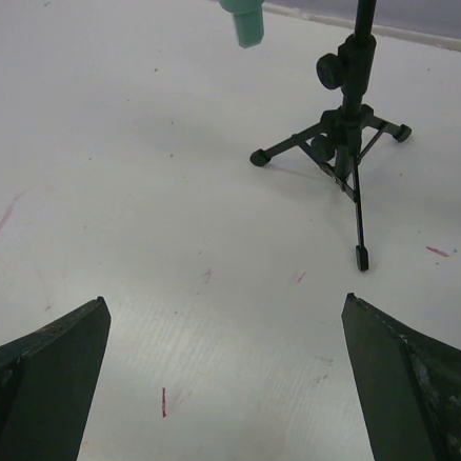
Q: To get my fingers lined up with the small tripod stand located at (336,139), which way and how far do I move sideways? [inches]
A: 3.2 in to the right
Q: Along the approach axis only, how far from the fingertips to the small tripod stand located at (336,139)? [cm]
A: 19.6 cm
